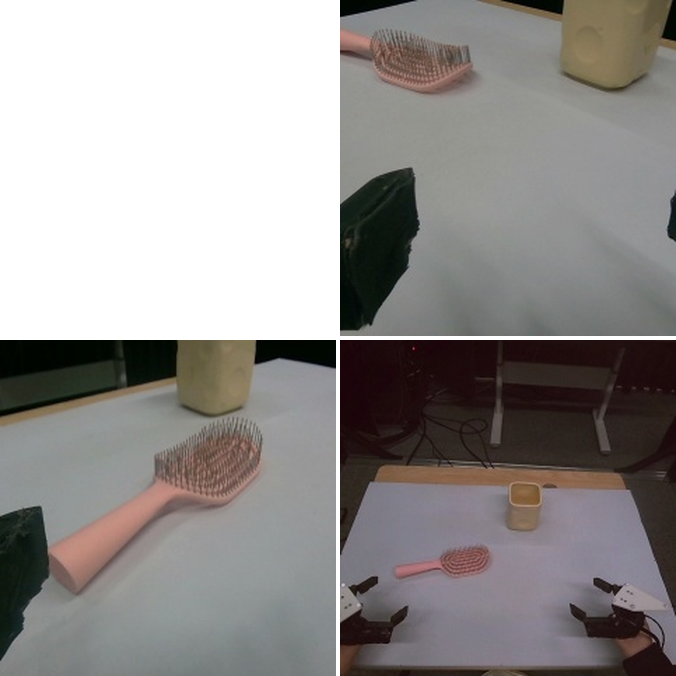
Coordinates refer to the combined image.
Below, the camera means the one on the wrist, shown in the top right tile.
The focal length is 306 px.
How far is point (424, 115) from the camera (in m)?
0.276
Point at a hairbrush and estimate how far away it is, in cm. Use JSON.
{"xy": [405, 59], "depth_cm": 33.4}
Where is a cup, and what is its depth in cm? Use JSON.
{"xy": [615, 42], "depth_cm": 27.1}
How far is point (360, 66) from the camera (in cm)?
36.2
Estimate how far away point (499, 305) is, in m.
0.145
